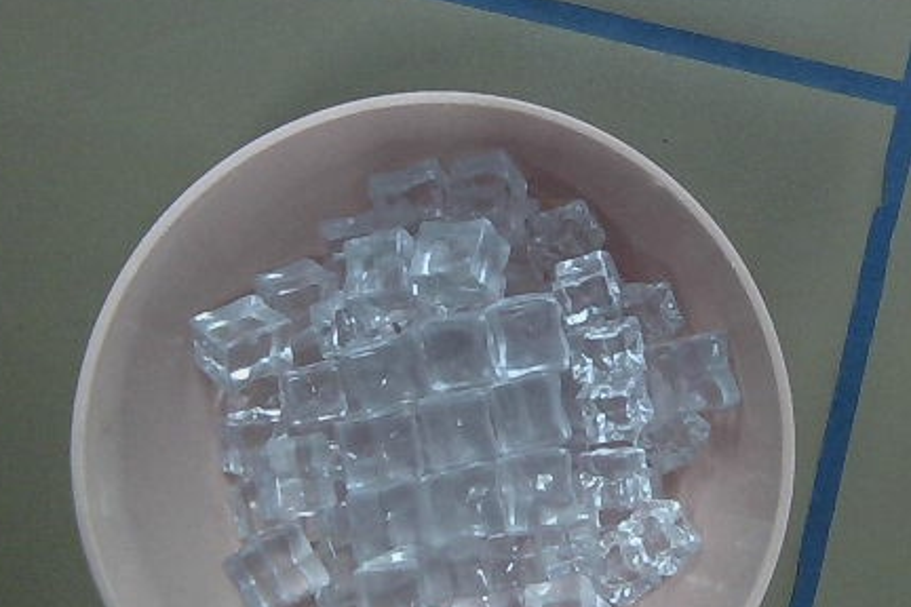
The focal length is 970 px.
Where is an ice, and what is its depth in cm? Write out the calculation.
Pixel: (273, 570)
Edge pixels: (253, 538), (295, 606)
Span in pixels = √((295 - 253)² + (606 - 538)²) = 80 px
Physical span ≈ 2.6 cm
Depth = focal length · physical span / span in pixels = 970 · 2.6 / 80 = 31.5 cm
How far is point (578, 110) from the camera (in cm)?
37.2
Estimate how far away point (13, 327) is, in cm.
36.5
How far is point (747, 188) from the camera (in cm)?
37.5
